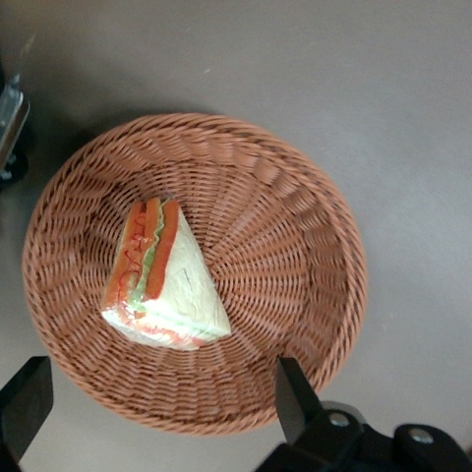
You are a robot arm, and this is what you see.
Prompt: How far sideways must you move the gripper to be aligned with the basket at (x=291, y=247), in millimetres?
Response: Right by 100 millimetres

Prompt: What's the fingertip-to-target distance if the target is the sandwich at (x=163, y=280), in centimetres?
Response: 9.6 centimetres

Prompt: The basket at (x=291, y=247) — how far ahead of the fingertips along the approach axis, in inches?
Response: 7.4 inches

